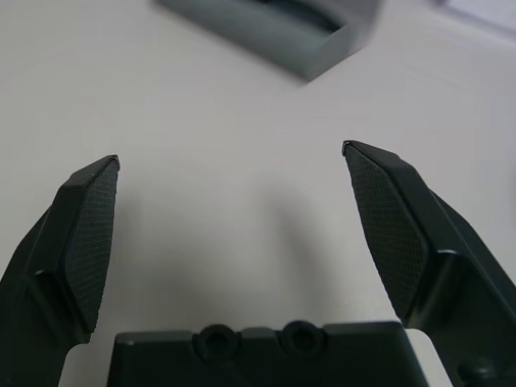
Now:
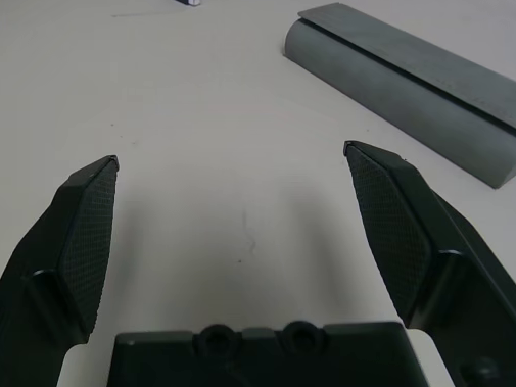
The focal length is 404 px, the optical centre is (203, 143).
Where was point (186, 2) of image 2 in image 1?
out of view
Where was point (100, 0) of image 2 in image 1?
out of view
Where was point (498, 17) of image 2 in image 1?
out of view
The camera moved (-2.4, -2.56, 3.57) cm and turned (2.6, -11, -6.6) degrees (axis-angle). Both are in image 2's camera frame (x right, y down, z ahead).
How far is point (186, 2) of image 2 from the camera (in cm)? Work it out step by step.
Match in image 1: out of view, so can't triangulate
Estimated depth ≈ 32.2 cm
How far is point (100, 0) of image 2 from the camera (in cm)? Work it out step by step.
Match in image 1: out of view, so can't triangulate
Estimated depth ≈ 32.9 cm
